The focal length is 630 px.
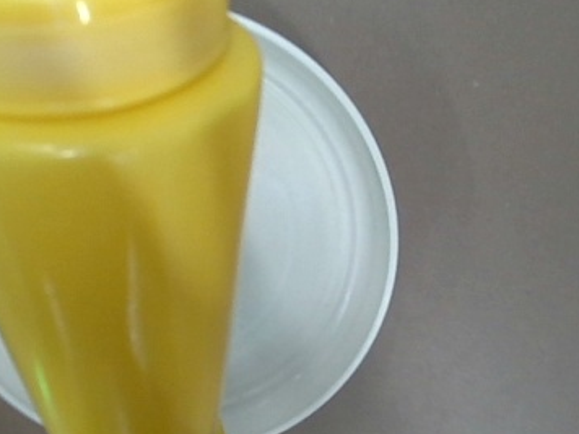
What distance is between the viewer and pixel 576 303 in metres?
0.306

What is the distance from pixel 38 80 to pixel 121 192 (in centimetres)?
1.5

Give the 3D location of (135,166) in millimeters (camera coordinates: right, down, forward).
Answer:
(-17, -6, 70)

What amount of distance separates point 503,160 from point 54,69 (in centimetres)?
24.6

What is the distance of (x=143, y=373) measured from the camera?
0.086 meters

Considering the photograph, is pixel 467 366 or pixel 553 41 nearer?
pixel 553 41

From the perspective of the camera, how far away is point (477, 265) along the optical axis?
0.297 metres

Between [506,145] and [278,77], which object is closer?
[278,77]

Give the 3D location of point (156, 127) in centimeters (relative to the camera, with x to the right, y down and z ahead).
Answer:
(-1.5, -1.0, 7.2)

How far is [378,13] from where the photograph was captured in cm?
26.2

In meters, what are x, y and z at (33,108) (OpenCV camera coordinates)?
(-0.028, -0.012, 0.067)

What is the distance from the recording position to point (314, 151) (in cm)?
26.2

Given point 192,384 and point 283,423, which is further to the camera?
point 283,423

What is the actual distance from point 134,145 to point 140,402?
1.60 inches

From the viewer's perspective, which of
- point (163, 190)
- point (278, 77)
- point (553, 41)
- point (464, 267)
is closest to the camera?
point (163, 190)

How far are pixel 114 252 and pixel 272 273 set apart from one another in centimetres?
21.0

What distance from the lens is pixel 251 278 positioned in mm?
282

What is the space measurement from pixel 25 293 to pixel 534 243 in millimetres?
262

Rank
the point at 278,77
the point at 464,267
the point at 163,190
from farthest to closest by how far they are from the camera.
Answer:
the point at 464,267
the point at 278,77
the point at 163,190

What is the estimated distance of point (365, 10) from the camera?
261 millimetres

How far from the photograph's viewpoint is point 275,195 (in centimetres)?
27.2

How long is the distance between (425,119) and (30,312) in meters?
0.224

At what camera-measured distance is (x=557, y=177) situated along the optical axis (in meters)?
0.288
